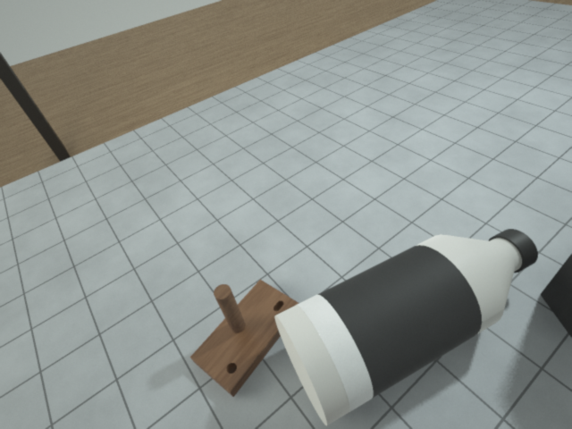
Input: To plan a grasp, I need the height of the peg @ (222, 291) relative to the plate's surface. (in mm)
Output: approximately 49 mm
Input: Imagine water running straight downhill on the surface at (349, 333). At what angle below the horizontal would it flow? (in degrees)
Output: approximately 17°
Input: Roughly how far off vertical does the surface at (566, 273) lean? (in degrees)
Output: approximately 0°
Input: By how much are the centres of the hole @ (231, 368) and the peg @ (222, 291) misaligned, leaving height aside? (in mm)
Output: approximately 31 mm
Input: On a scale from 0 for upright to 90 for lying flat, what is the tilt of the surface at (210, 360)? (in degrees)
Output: approximately 90°
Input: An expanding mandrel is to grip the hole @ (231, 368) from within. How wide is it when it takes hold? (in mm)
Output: approximately 8 mm
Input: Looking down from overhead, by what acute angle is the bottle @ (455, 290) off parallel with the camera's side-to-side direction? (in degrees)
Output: approximately 26°
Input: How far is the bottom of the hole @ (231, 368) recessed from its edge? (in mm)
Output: approximately 8 mm
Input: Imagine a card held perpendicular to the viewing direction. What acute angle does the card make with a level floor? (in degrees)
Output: approximately 45°
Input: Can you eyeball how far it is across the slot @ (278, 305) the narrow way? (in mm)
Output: approximately 5 mm
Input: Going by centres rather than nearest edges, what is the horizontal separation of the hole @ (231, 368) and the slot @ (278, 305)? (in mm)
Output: approximately 57 mm
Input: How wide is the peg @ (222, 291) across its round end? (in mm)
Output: approximately 12 mm
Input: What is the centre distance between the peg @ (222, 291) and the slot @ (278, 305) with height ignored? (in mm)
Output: approximately 35 mm
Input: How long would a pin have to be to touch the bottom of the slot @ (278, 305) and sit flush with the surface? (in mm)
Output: approximately 7 mm
